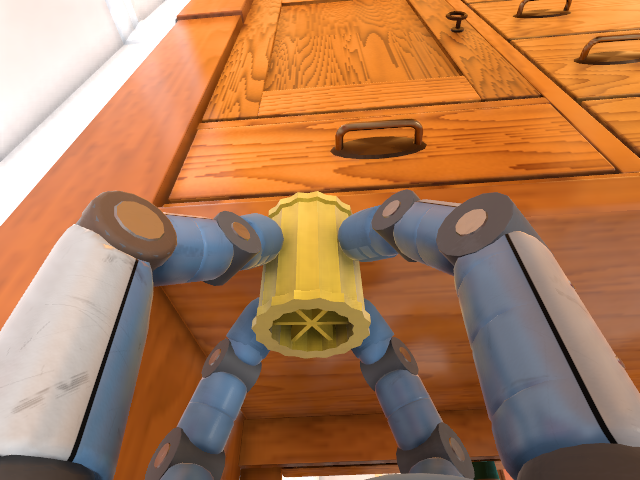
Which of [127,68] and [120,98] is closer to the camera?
[120,98]

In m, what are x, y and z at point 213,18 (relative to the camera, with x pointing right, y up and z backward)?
(-0.211, 0.440, -0.714)

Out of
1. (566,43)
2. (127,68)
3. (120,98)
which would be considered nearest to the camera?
(120,98)

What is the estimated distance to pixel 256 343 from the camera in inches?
6.47

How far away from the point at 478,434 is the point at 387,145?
0.44 m

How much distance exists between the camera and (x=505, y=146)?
358 mm

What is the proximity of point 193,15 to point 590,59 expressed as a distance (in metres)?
0.69

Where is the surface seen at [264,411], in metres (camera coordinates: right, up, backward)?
(-0.083, -0.256, -0.537)

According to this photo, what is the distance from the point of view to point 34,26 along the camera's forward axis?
512 millimetres

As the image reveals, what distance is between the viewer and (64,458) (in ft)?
0.16

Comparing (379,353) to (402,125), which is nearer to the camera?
(379,353)

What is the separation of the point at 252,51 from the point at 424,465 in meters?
0.63

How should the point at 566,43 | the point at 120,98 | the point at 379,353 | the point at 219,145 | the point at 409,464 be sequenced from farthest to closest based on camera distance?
1. the point at 566,43
2. the point at 120,98
3. the point at 219,145
4. the point at 379,353
5. the point at 409,464

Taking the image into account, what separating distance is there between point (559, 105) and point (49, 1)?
725 millimetres

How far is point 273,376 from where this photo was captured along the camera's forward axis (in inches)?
17.69

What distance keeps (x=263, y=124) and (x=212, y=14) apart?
45.0cm

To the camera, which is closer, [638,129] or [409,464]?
[409,464]

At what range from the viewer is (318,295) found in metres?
0.13

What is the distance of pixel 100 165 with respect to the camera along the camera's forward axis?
363 millimetres

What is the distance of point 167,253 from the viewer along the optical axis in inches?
3.55

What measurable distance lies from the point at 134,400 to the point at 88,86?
0.56 m

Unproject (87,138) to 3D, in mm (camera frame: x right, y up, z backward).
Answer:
(-262, 114, -405)

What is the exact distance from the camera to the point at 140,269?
7.9cm
